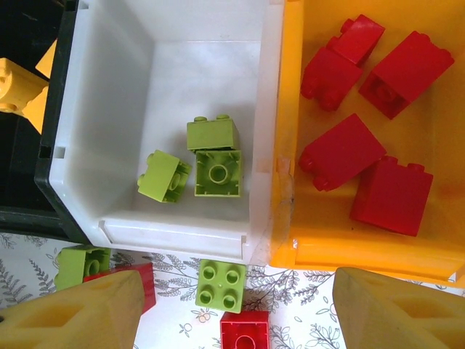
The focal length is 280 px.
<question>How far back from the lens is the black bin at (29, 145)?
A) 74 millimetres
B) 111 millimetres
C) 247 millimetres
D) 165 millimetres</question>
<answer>C) 247 millimetres</answer>
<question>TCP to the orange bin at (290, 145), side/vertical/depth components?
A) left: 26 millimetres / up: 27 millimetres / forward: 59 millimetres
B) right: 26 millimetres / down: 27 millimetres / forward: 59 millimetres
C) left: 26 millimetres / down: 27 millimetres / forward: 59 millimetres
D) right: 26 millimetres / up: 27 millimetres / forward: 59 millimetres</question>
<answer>D) right: 26 millimetres / up: 27 millimetres / forward: 59 millimetres</answer>
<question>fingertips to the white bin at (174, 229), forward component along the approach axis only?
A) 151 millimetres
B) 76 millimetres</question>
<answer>B) 76 millimetres</answer>
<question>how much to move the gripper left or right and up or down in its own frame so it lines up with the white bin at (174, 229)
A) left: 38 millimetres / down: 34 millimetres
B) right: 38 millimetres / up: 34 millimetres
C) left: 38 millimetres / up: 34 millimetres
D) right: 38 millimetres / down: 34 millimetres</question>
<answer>A) left: 38 millimetres / down: 34 millimetres</answer>
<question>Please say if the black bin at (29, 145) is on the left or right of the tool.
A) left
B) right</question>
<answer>A) left</answer>
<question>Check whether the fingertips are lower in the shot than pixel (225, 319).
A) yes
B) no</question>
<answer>B) no</answer>
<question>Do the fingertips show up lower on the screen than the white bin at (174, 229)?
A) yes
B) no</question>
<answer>A) yes</answer>
